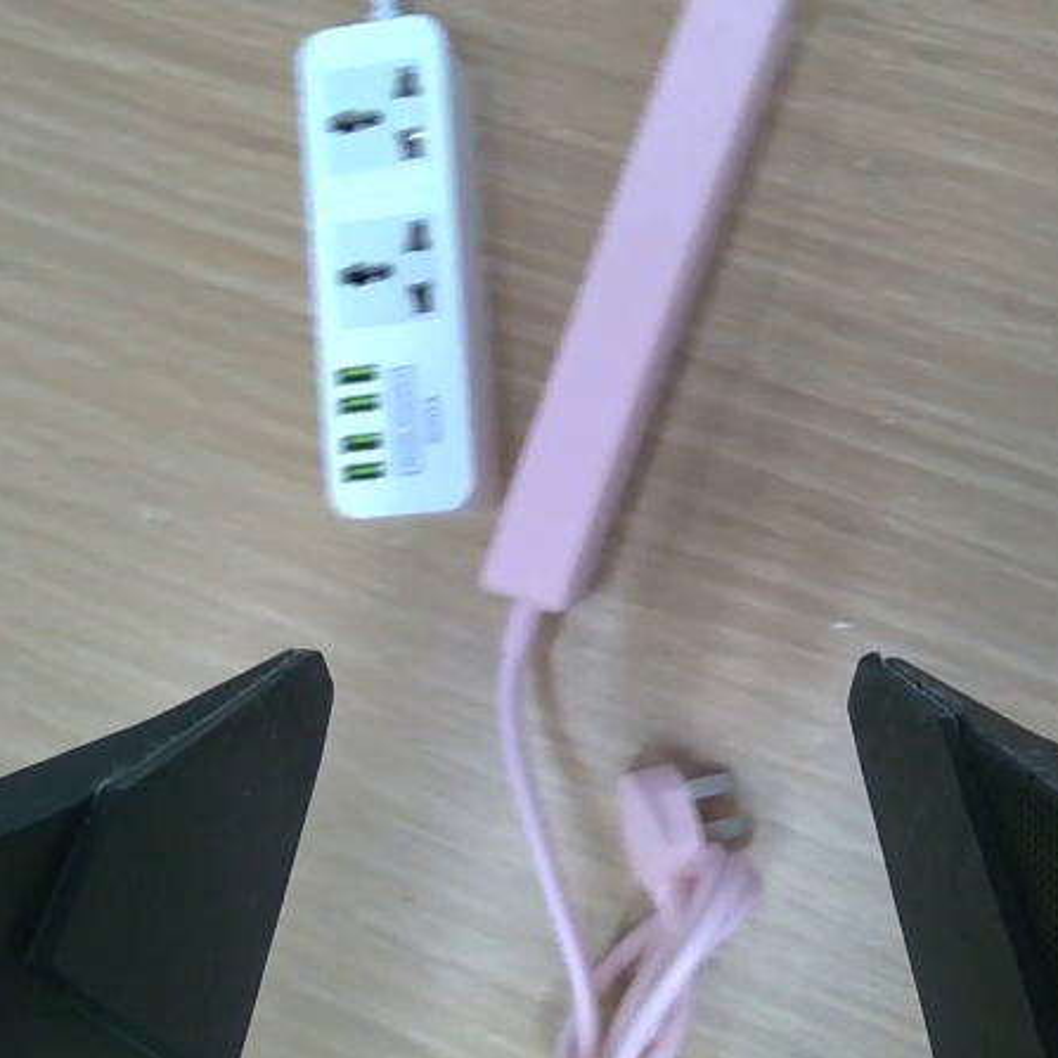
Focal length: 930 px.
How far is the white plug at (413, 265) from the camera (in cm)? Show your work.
Actual span ≈ 5.4 cm
Edges: (311, 272), (479, 261)
Span in pixels = √((479 - 311)² + (272 - 261)²) = 168 px
Depth = focal length × actual span / span in pixels = 930 × 5.4 / 168 = 29.9 cm
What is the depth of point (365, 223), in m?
0.29
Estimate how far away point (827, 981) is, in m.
0.31
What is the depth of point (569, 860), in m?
0.32
